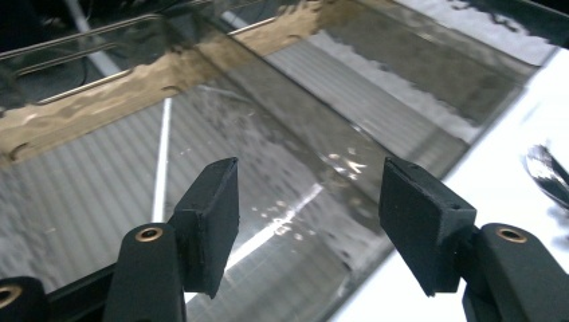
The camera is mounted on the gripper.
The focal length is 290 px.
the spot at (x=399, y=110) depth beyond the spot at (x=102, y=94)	5.8 cm
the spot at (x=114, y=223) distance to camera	20.7 cm
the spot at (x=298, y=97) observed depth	20.9 cm
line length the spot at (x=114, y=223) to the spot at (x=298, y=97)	16.0 cm
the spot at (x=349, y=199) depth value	16.6 cm
